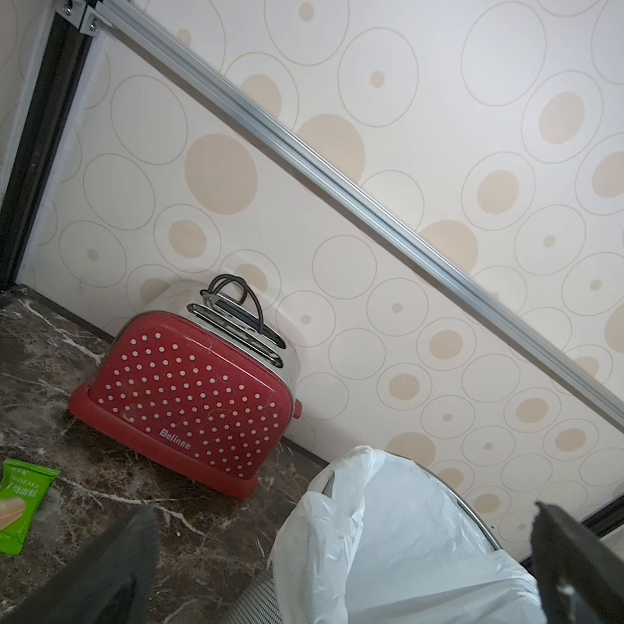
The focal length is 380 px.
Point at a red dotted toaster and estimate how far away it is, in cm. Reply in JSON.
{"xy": [188, 391], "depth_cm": 49.0}
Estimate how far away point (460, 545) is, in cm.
40.3
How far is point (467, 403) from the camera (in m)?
0.723
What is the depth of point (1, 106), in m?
0.452
